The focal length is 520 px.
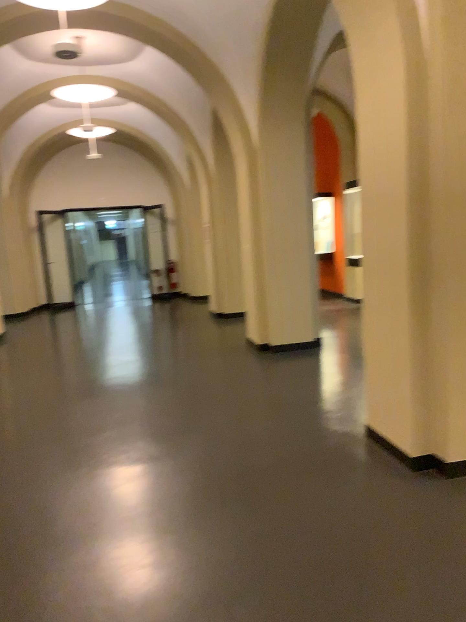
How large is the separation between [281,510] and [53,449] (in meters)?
1.78

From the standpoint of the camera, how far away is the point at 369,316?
11.3ft

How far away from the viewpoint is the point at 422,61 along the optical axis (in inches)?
107

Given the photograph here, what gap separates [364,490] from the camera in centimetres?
279

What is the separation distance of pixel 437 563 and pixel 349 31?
277 cm

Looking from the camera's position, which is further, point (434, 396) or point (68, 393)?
point (68, 393)

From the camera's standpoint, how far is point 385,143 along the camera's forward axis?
2.99 metres

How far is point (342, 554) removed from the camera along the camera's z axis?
2270mm

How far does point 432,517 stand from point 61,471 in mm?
2190

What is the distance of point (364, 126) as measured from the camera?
3.17 meters

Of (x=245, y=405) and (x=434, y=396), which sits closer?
(x=434, y=396)

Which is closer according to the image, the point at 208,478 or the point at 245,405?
the point at 208,478

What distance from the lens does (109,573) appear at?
2254 mm

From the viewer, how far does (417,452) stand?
2.97 m

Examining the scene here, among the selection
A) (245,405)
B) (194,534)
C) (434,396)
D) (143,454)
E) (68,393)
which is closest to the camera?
(194,534)

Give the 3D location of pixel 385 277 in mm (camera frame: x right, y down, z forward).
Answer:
(929, -164, 3125)

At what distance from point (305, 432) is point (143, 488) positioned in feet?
4.01

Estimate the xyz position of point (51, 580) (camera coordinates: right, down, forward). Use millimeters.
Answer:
(-778, 1188, 2227)

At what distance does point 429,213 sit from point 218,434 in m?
2.06

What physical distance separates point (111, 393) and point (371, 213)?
287 centimetres

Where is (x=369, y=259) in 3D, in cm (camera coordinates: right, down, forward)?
(89, -29, 337)

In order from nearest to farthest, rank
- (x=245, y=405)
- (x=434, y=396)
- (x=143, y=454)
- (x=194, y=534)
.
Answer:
(x=194, y=534) → (x=434, y=396) → (x=143, y=454) → (x=245, y=405)

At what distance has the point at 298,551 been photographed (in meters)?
2.31
